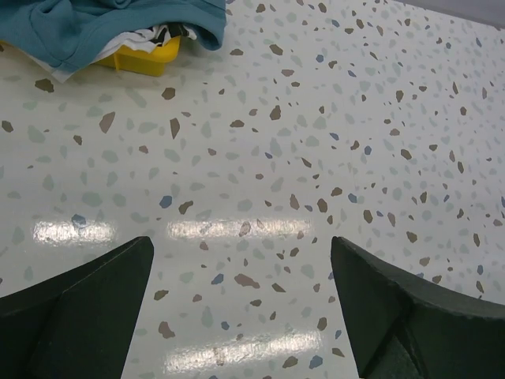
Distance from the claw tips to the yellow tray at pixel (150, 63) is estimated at 11.2 in.
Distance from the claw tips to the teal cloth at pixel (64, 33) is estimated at 10.2 in.
